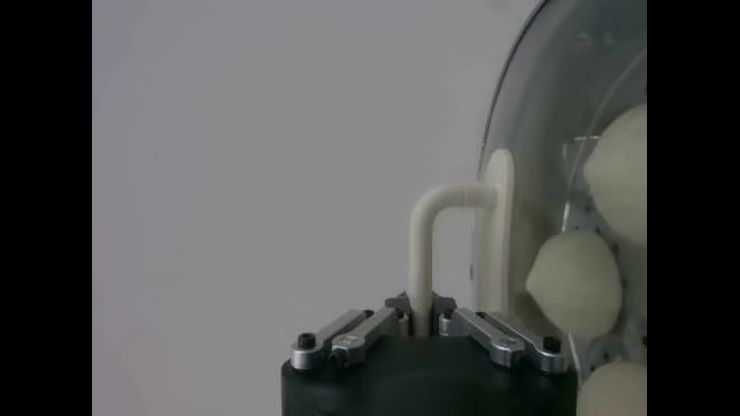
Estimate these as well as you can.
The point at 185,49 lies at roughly 0.518 meters from the camera.
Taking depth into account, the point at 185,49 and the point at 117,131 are 0.142 meters apart.
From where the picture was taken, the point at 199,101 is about 0.518 meters away.
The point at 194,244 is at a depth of 0.526 meters.
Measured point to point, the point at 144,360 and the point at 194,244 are 0.171 meters apart.
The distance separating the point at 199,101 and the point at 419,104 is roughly 0.293 meters.
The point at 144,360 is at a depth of 0.531 meters.
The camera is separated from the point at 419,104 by 0.500 meters.
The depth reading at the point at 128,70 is 0.523 meters.
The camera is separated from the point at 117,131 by 0.526 meters.
